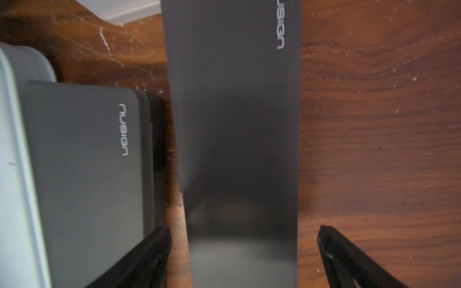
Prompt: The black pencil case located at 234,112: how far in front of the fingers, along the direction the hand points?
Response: ~2.6 centimetres

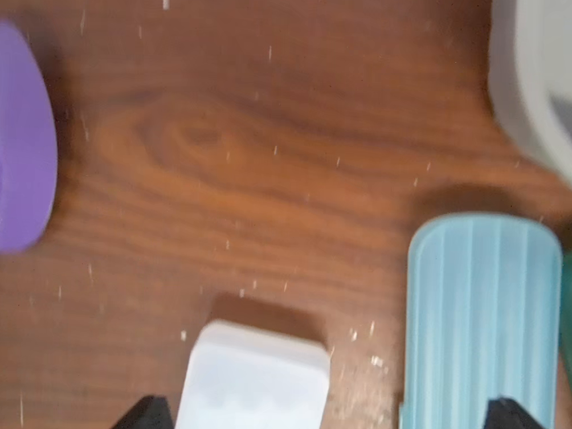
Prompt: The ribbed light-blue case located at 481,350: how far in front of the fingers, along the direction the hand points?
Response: ~7.6 centimetres

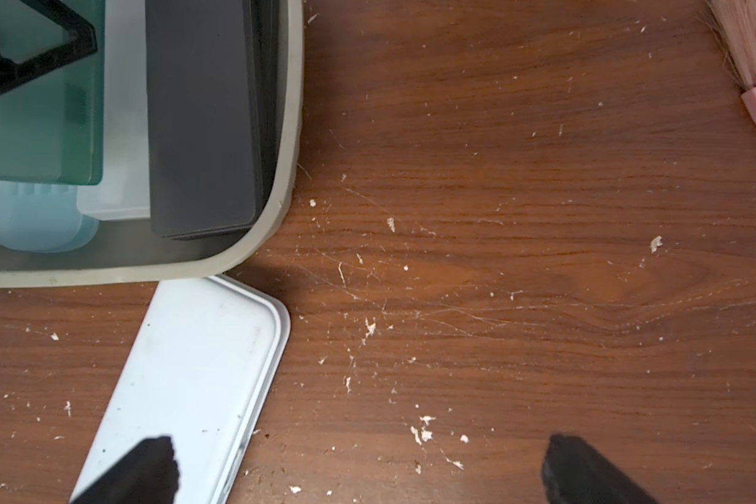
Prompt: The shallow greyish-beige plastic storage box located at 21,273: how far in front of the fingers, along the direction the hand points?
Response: ~14.5 centimetres

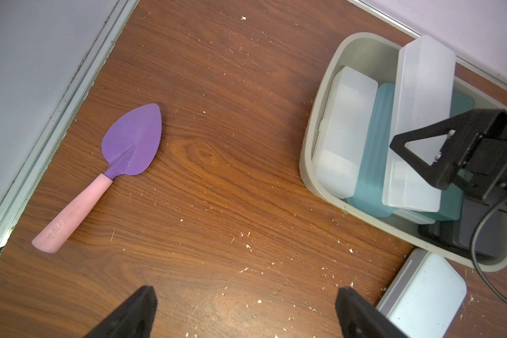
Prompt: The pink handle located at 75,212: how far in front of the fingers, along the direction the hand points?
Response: ~13.1 centimetres

